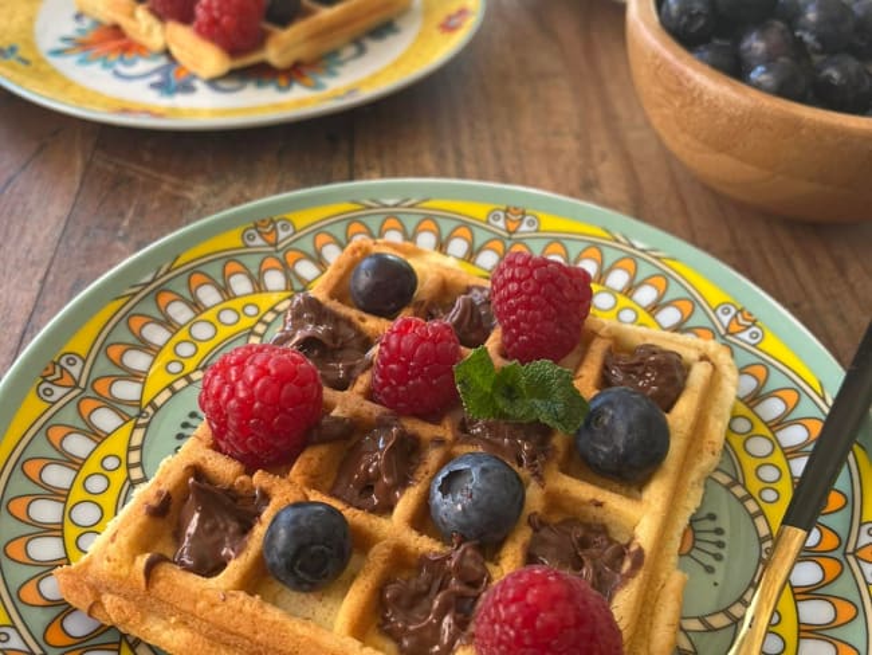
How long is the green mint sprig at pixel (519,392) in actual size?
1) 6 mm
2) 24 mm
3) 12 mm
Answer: 2
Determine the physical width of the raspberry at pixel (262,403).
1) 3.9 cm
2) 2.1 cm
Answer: 2
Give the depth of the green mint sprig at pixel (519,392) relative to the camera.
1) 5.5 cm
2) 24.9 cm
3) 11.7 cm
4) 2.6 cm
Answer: 2
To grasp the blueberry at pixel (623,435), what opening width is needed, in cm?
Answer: 1.7 cm
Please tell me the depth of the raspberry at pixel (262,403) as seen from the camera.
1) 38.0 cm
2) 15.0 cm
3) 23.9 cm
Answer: 3
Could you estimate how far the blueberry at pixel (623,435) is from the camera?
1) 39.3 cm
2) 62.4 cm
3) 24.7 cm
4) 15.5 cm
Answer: 3
